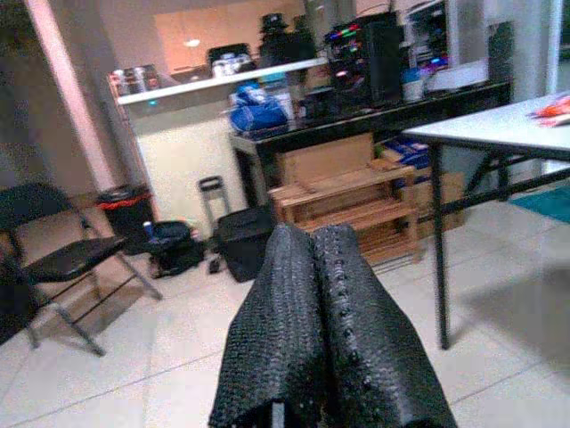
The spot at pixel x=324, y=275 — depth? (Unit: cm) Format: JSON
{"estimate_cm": 7.7}

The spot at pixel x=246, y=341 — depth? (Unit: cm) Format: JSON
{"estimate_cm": 6.3}

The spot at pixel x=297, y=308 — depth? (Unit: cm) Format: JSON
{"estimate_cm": 6.5}

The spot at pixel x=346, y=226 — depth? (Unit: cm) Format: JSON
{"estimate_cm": 9.8}

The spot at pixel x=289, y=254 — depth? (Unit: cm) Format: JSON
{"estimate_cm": 8.0}

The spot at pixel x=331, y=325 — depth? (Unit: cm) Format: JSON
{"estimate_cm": 6.5}

